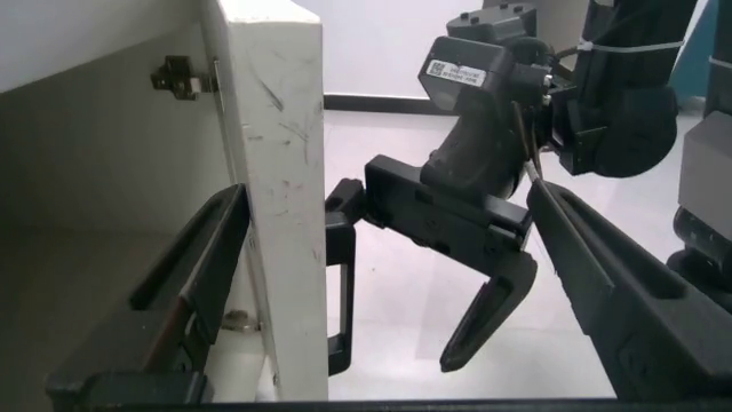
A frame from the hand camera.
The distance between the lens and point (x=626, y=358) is 7.6 centimeters.
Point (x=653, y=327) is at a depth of 7.0 centimeters.
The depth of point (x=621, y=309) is 7.7 centimeters.
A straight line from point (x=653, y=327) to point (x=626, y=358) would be 1.1 centimeters long.
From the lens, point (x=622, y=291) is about 7.8 centimeters away.
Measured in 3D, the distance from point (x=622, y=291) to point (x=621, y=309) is 0.4 centimeters.
